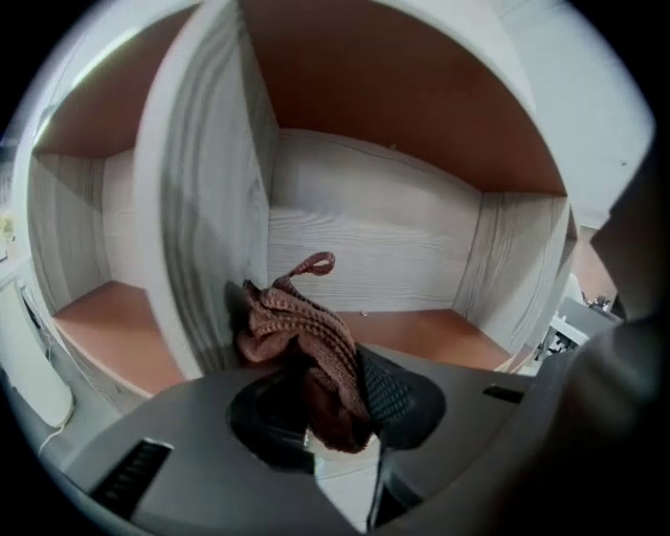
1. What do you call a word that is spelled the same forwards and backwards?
A word that reads the same in both directions is called a palindrome.
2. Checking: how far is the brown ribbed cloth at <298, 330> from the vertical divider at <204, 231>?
6.6cm
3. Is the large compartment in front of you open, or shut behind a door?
The large compartment is open at the front.
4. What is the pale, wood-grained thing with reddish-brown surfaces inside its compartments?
A shelving unit
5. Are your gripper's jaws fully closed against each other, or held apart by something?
Held apart by something
